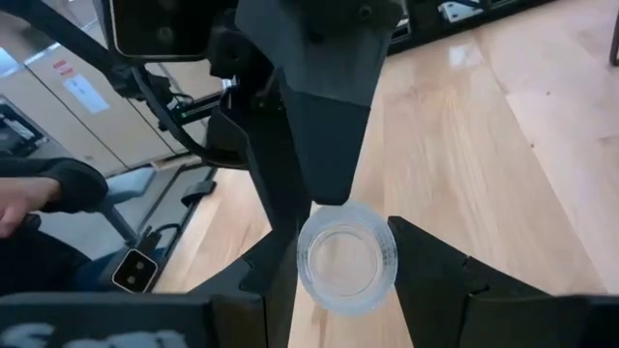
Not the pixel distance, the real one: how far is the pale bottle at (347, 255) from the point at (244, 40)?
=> 0.109 metres
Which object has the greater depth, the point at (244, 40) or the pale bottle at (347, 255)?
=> the point at (244, 40)
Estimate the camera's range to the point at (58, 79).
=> 2.213 metres
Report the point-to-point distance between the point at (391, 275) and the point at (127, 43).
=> 0.144 metres
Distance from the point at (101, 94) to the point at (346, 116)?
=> 2.700 metres
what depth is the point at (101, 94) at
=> 2.254 metres
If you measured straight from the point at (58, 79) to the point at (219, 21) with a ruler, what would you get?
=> 2.783 metres
